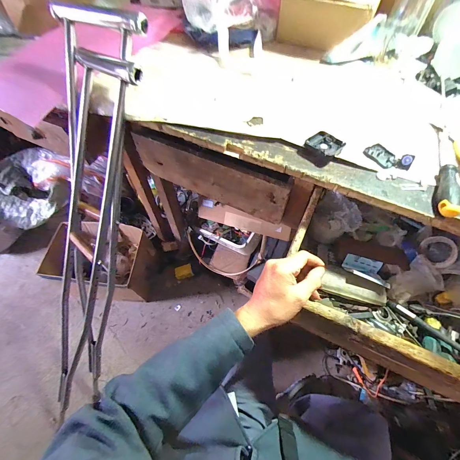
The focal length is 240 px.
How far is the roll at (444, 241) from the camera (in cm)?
47.3
